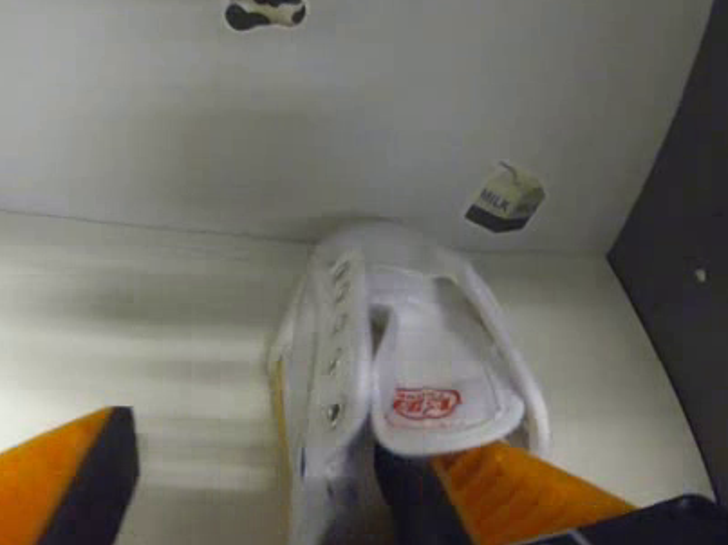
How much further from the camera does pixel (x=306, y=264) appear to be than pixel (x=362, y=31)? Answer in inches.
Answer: 2.7
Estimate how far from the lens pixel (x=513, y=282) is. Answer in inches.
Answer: 11.5
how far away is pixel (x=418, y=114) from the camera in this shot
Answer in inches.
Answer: 9.6
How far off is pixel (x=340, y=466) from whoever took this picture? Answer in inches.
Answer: 5.1
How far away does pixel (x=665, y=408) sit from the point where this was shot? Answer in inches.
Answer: 9.2
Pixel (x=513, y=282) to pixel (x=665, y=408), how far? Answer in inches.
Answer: 4.3
